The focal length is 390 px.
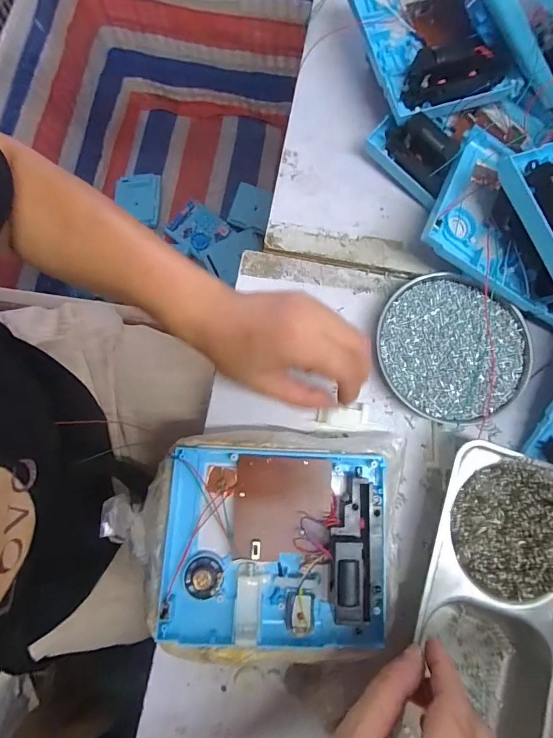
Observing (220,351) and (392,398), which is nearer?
(220,351)

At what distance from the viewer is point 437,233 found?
0.31 meters

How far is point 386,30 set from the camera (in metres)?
0.35

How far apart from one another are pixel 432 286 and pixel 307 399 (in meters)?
0.17

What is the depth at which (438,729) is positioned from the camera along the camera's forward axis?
19.8 cm

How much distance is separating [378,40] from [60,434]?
462 millimetres

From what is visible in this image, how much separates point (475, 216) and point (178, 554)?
0.38 m

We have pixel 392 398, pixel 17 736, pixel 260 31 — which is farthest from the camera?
pixel 260 31

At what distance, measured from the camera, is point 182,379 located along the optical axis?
0.42 metres

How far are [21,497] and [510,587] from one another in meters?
0.34

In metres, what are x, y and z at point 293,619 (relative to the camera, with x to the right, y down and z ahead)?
(0.014, 0.172, 0.282)

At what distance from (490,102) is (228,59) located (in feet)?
2.96

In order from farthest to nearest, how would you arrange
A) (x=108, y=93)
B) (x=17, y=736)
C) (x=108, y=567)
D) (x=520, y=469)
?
(x=108, y=93) → (x=17, y=736) → (x=108, y=567) → (x=520, y=469)

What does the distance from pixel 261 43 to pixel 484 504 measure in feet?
3.75

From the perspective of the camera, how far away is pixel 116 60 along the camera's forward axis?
1063 millimetres

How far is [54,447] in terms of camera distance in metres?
0.34

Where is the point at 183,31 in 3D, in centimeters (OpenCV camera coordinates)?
(-23.0, -86.4, 94.4)

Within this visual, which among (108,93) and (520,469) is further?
(108,93)

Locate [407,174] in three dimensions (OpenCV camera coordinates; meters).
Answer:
(0.128, -0.190, 0.352)

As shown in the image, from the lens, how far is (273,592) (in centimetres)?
30.0

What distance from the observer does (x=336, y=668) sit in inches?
11.98

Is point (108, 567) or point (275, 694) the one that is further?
point (108, 567)

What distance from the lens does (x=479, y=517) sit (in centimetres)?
30.0
